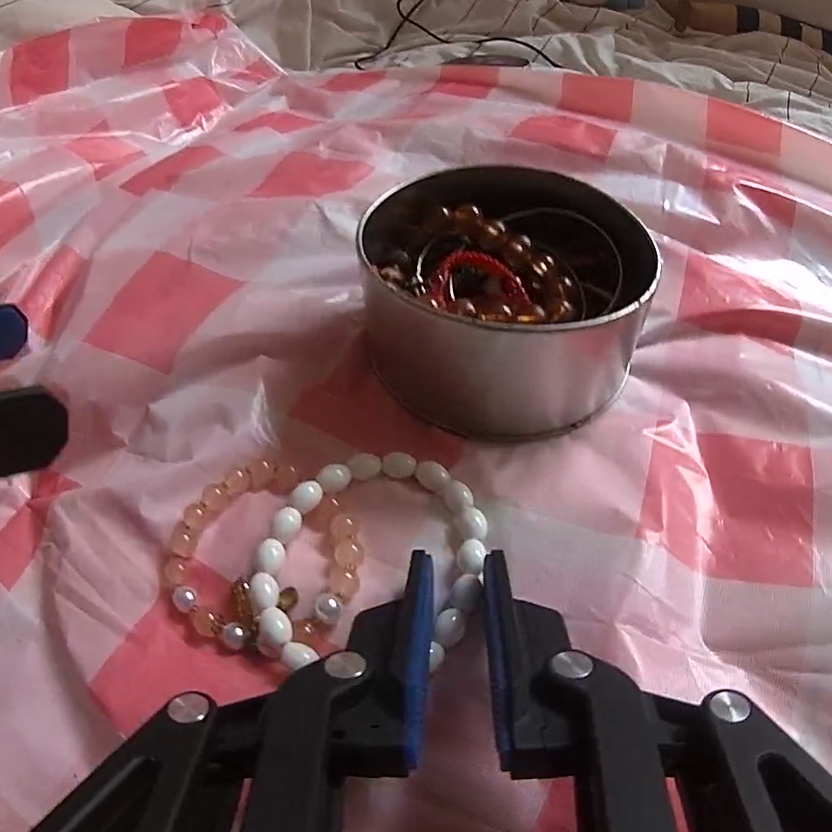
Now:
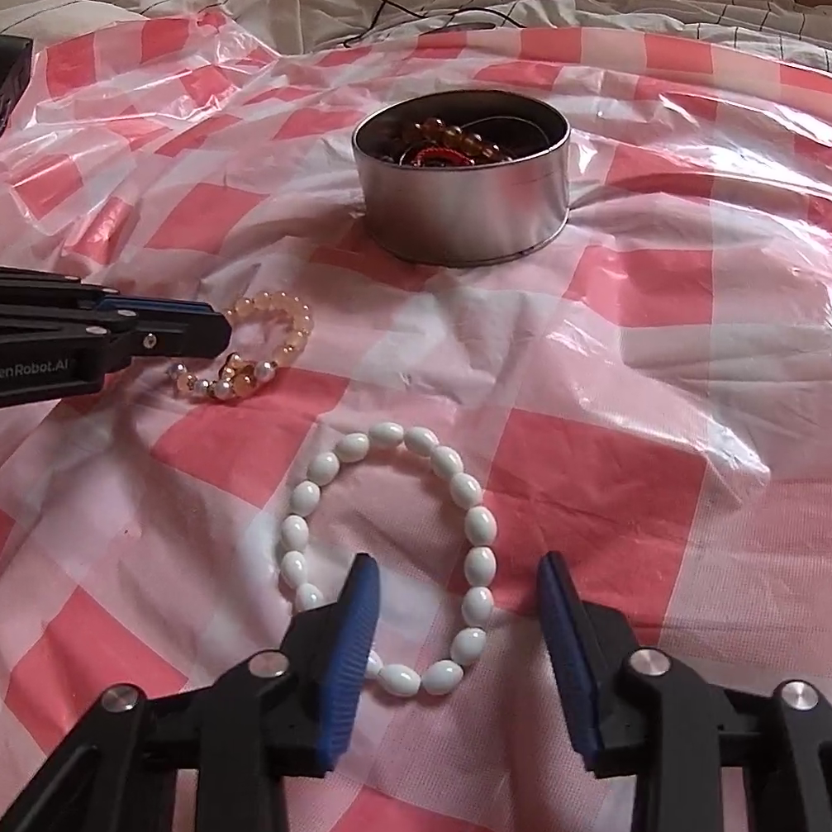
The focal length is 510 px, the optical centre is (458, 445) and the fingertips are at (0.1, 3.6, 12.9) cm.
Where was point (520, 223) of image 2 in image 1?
[579, 391]
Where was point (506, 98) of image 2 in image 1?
[561, 183]
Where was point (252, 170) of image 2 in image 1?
[225, 242]
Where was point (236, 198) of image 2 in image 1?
[202, 283]
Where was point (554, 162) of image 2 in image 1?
[637, 314]
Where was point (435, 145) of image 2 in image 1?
[468, 244]
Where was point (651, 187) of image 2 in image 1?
[729, 327]
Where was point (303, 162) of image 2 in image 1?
[290, 237]
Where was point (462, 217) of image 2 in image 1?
[503, 379]
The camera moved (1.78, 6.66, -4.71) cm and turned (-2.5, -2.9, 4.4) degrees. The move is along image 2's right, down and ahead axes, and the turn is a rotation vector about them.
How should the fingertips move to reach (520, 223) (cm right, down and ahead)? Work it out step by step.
Match in image 1: (579, 391)
Lens distortion: too large to triangulate
Estimated depth ≈ 19.5 cm
Right of the camera ≈ 2.5 cm
Down from the camera ≈ -9.2 cm
Offset = (right, down, depth) - fingertips = (2.5, -9.2, 19.5) - (0.1, 3.6, 12.9) = (2.4, -12.8, 6.6) cm
Between the fingers? no
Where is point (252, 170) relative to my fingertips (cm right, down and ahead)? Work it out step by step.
Match in image 1: (225, 242)
Lens distortion: too large to triangulate
Estimated depth ≈ 24.4 cm
Right of the camera ≈ -11.8 cm
Down from the camera ≈ -15.8 cm
Offset = (right, down, depth) - fingertips = (-11.8, -15.8, 24.4) - (0.1, 3.6, 12.9) = (-11.9, -19.4, 11.5) cm
Between the fingers? no
